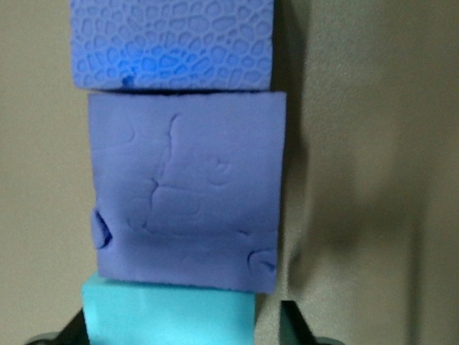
Question: Lateral offset, tool tip to the light blue block @ (170,338) (centimetres)? Answer in a sentence.
Answer: Relative to the jaws, the side-to-side position of the light blue block @ (170,338) is 0.5 cm to the left.

